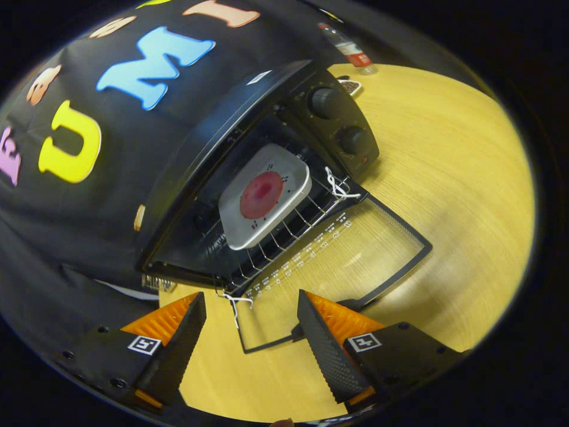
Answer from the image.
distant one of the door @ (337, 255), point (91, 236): point (91, 236)
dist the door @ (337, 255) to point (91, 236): 34.1 inches
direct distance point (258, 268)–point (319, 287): 3.1 inches
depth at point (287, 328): 7.7 inches
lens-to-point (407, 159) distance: 8.9 inches
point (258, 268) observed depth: 8.7 inches
